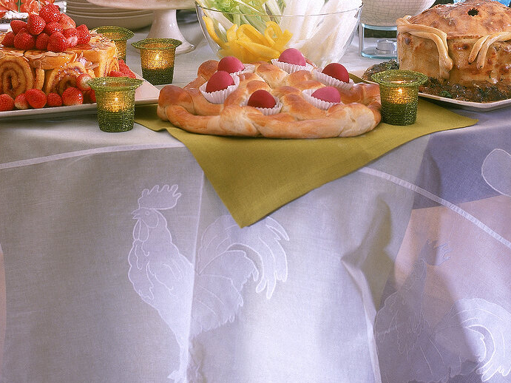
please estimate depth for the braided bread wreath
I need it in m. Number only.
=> 1.78
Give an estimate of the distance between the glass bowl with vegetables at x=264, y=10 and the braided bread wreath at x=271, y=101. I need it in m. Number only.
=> 0.32
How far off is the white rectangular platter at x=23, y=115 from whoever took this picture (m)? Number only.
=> 1.81
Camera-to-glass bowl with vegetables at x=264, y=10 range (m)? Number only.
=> 2.08
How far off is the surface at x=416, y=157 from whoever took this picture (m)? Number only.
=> 1.75
